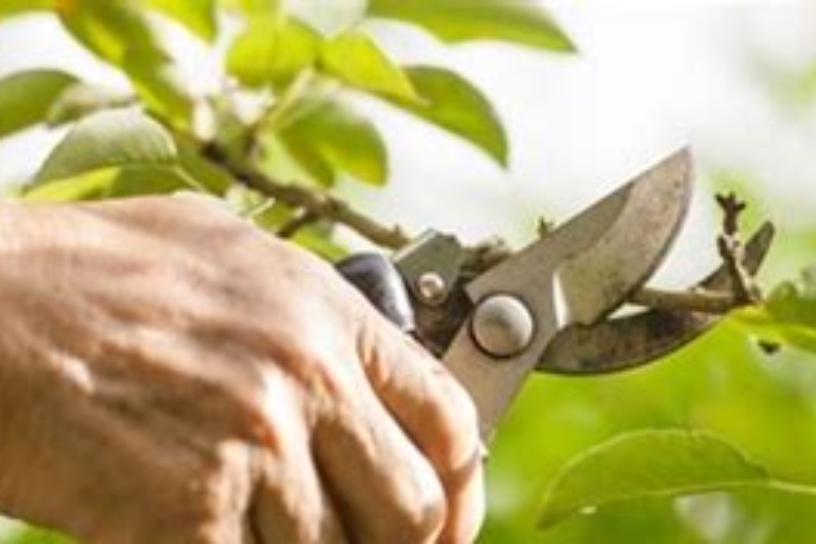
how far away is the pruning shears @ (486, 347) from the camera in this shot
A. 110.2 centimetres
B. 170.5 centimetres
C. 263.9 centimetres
A
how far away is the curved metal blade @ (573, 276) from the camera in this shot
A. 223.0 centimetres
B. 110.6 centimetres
B
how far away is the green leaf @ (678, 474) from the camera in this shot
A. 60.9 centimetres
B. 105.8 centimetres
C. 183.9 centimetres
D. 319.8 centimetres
B
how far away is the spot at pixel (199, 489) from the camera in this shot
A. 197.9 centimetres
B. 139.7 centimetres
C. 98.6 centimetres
C
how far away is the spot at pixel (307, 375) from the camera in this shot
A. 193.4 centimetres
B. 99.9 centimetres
B
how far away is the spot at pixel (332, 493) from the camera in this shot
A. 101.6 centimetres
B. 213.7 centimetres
A
